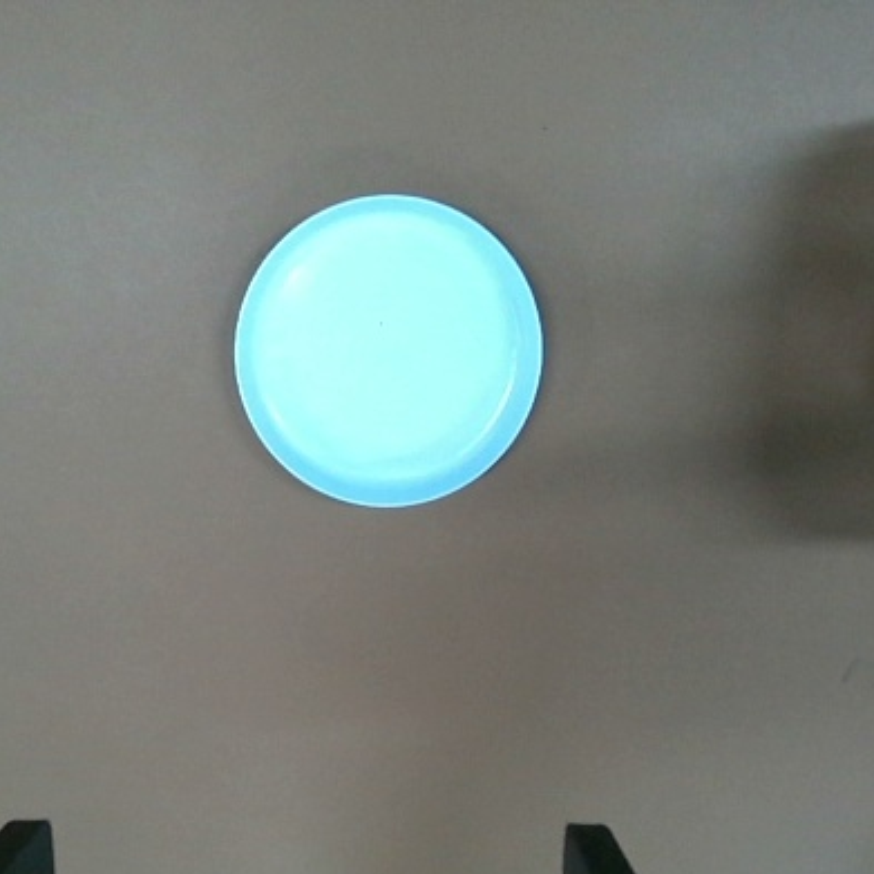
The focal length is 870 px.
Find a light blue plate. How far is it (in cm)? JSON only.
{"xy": [387, 325], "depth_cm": 53.0}
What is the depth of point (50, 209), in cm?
51.4
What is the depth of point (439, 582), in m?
0.588
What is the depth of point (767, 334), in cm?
53.5
